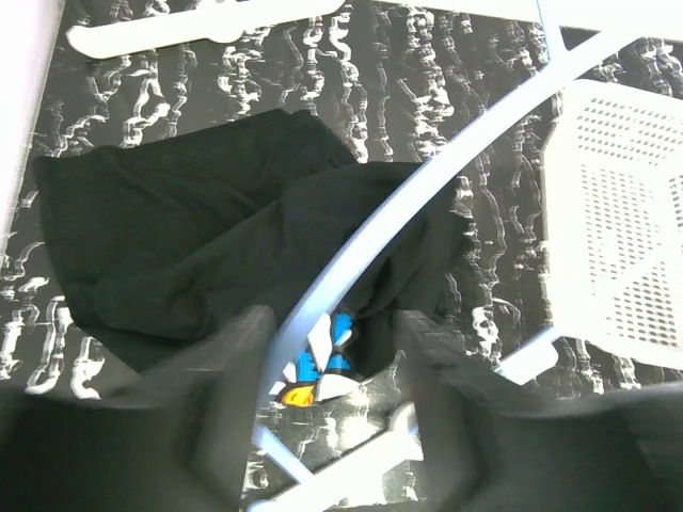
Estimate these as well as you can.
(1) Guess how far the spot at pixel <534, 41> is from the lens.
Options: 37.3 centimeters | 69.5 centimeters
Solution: 69.5 centimeters
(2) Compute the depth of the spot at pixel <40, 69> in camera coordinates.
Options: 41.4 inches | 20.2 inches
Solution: 20.2 inches
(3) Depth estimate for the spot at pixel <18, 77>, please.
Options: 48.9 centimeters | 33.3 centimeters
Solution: 48.9 centimeters
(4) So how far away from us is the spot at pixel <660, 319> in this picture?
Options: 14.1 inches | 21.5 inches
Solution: 21.5 inches
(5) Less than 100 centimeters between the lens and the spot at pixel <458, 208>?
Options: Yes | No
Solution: Yes
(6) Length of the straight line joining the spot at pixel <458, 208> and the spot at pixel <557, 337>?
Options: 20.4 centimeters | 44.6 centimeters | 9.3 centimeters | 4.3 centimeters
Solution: 20.4 centimeters
